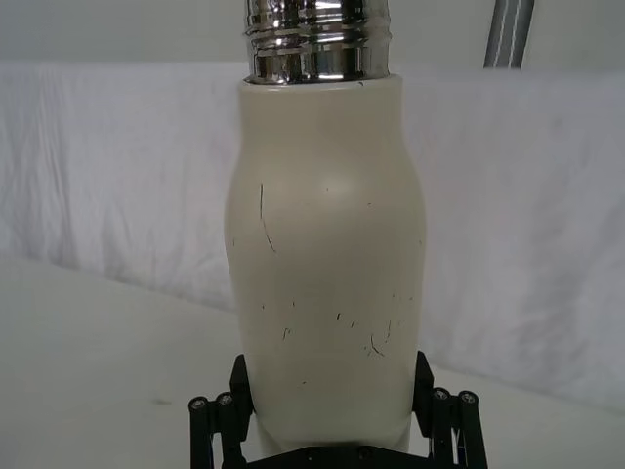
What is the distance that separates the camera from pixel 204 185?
21.04 inches

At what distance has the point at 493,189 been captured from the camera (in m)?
0.408

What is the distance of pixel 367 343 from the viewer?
0.420ft

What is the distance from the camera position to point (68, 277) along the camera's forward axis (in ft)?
1.856

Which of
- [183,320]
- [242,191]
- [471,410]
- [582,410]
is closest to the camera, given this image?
[242,191]

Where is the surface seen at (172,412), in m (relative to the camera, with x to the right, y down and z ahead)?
(-0.129, 0.154, 0.343)

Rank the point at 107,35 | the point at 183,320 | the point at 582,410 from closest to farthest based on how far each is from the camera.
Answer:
1. the point at 582,410
2. the point at 183,320
3. the point at 107,35

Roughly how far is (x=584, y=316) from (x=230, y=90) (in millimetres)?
491

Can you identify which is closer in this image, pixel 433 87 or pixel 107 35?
pixel 433 87

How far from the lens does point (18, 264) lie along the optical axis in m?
0.599

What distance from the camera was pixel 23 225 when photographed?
2.295 ft

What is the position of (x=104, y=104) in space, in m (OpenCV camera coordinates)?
(-0.309, -0.200, 0.558)

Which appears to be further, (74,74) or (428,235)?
(74,74)

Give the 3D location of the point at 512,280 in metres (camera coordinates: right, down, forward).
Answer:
(0.222, 0.045, 0.433)

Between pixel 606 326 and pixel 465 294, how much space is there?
151 mm

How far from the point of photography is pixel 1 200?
69.9cm

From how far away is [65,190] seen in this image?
0.636 m

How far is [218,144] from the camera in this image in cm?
50.7

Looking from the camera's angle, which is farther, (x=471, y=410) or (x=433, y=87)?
(x=433, y=87)

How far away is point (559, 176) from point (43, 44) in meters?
0.763

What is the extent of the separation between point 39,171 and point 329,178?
721 mm

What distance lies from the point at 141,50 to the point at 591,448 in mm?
716

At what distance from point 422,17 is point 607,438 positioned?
54.3cm
